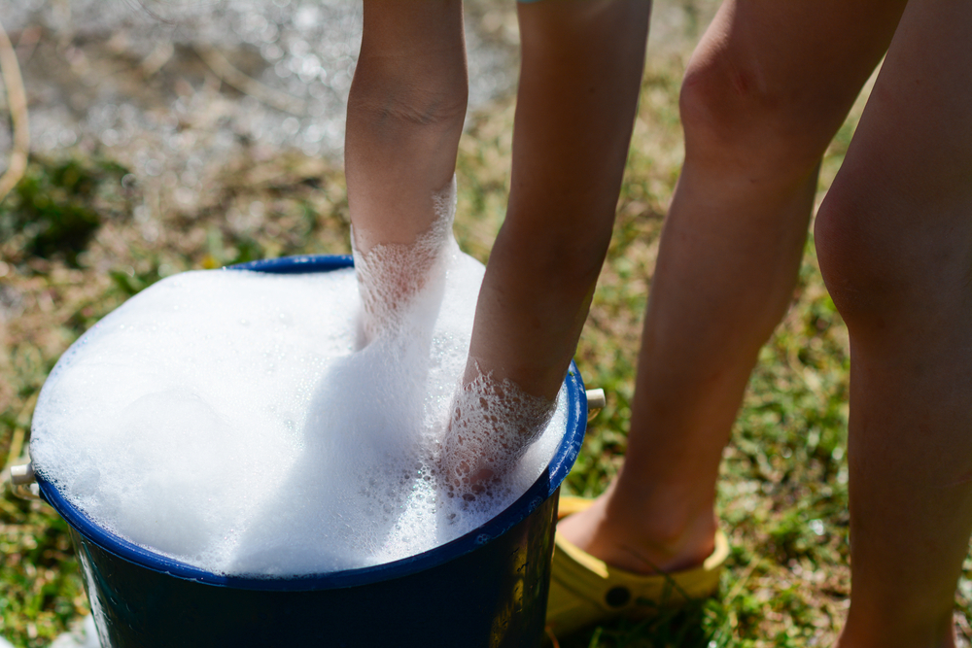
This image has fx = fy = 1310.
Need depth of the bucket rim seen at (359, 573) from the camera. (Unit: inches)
Close to 26.1in.
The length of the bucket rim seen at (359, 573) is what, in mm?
I make the bucket rim seen at (359, 573) about 265mm.
